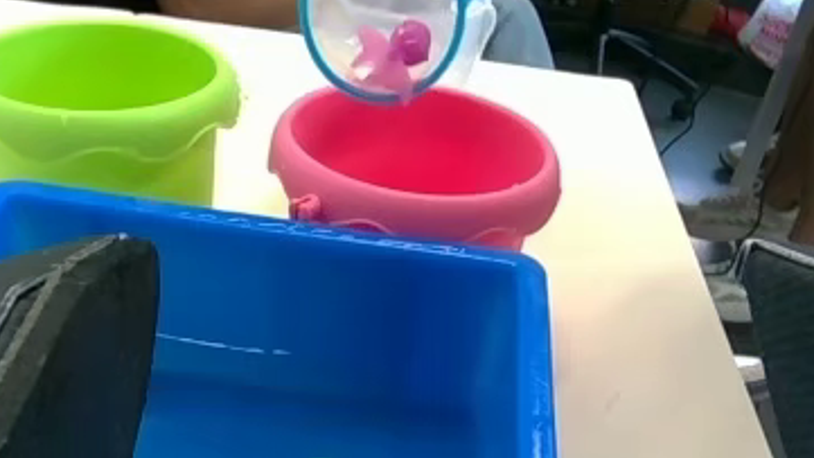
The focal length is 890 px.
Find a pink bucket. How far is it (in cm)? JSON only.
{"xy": [452, 168], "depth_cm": 38.8}
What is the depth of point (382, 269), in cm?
29.9
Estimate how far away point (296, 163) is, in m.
0.322
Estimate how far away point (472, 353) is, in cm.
30.9
